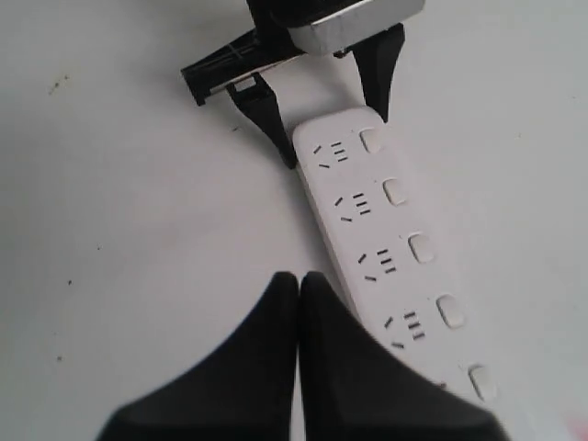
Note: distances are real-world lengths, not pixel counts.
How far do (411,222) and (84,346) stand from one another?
23.8 cm

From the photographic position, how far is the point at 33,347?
0.310 m

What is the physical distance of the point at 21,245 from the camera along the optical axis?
333mm

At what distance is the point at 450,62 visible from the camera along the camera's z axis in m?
0.390

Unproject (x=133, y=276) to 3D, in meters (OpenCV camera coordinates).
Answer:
(-0.114, 0.054, 0.326)

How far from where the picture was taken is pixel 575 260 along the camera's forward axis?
0.335 m

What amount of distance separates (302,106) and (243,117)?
0.050 m

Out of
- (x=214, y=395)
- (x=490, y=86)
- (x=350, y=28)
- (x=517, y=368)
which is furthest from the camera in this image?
(x=490, y=86)

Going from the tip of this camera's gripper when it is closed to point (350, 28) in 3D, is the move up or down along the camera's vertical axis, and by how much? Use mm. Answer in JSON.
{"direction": "up", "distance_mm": 116}

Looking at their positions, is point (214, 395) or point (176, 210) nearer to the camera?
point (214, 395)

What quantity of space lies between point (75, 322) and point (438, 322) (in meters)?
0.244

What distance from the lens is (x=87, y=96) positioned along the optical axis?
1.227 feet

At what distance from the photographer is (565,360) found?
1.020 feet

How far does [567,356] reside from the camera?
0.312 metres

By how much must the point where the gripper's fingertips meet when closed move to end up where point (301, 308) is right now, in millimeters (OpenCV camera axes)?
(0, -10, -22)

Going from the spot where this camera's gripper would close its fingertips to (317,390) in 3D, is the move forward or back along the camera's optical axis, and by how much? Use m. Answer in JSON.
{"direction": "back", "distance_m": 0.051}

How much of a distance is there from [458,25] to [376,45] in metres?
0.155

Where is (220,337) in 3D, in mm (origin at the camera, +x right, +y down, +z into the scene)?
(-50, 95, 313)

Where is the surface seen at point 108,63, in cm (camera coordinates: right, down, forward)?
(-15.5, -11.5, 38.4)

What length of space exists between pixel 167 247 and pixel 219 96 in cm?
13.2

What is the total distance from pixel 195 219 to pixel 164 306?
0.217 feet

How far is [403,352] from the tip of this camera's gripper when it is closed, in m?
0.186

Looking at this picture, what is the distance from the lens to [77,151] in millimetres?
358

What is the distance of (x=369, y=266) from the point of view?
0.301 metres

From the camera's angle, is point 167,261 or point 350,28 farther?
point 167,261

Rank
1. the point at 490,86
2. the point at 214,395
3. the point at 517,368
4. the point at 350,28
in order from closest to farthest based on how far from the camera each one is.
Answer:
the point at 214,395, the point at 350,28, the point at 517,368, the point at 490,86

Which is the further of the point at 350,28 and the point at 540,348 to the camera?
the point at 540,348
